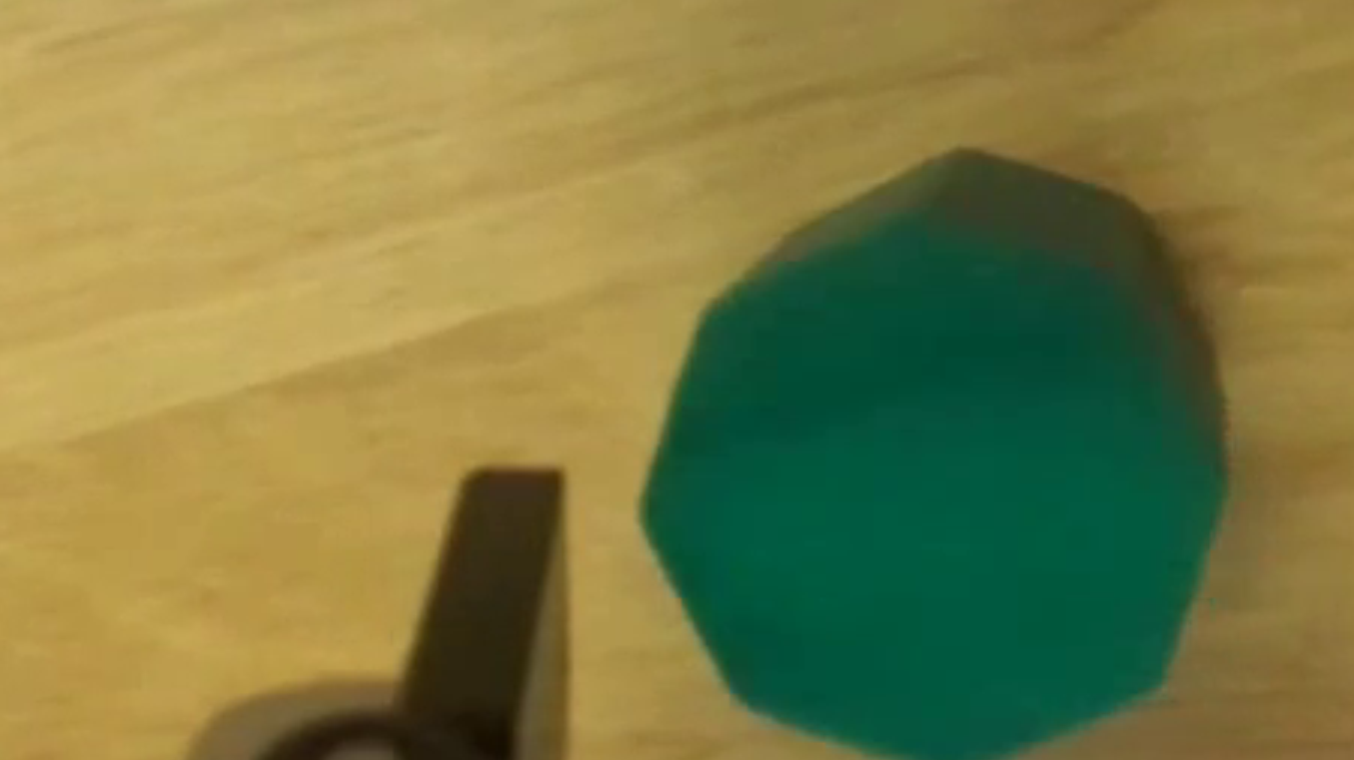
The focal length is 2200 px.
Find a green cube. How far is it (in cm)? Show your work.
Position in the image: (944, 500)
Edges: (678, 372), (1210, 542)
Size in the image = √((1210 − 678)² + (542 − 372)²) = 559 px
True size ≈ 3.7 cm
Distance from the camera = focal length × true size / size in the image = 2200 × 3.7 / 559 = 14.6 cm
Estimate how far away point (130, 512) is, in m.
0.201
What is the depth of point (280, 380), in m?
0.196
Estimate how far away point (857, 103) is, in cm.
18.2
